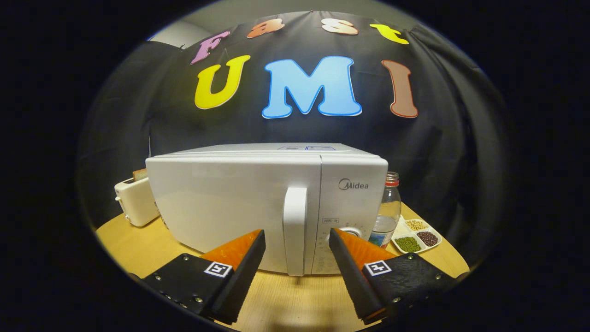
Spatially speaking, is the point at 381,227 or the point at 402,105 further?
the point at 402,105

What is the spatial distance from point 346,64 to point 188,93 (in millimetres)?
757

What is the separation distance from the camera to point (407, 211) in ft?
1.325

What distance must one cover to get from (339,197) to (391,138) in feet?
1.418

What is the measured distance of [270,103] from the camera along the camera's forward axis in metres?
0.483

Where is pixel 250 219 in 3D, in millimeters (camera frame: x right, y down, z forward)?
(-56, 62, 159)

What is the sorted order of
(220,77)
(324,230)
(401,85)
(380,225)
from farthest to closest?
(220,77)
(401,85)
(380,225)
(324,230)

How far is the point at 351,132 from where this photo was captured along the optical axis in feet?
1.494

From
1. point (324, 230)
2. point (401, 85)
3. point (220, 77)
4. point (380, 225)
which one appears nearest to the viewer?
point (324, 230)

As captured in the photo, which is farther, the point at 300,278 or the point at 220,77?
the point at 220,77

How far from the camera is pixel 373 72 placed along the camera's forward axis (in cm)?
38.1

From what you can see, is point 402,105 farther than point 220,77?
No

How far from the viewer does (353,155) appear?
147 mm

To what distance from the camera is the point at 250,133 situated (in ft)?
1.729

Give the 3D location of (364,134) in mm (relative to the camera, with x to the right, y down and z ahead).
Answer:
(214, -140, 449)

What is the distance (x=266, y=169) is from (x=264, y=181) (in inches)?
0.57

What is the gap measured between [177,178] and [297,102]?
44.5cm

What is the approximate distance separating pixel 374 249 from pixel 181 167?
22.8 cm

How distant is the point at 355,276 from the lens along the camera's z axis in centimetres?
6.6

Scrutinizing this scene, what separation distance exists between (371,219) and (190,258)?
17.8 centimetres

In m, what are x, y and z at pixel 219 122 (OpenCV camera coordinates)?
(-0.332, -0.237, 0.534)

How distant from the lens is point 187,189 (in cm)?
15.6

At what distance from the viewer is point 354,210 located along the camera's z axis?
5.79 inches
